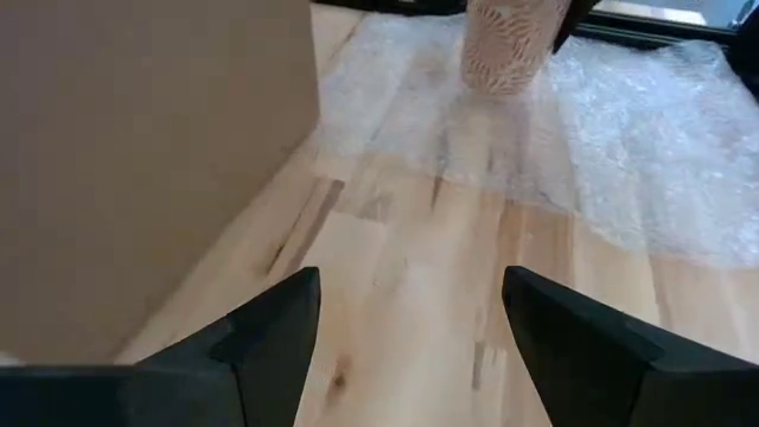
Give the straight-line distance between the white orange-patterned ceramic mug at (509, 44) and the tool tip.

29.0 centimetres from the fingertips.

